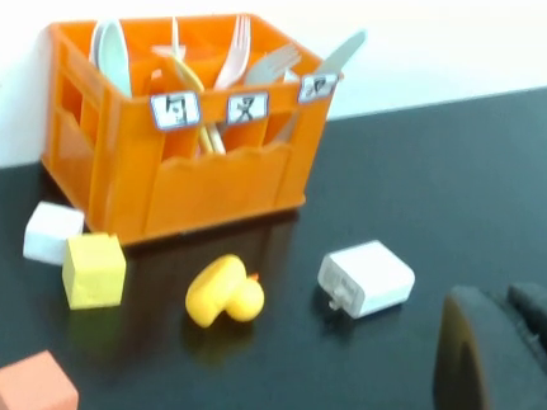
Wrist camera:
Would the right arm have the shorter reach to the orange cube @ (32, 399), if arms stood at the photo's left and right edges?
No
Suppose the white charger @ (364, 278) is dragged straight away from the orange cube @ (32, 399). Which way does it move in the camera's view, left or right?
Right
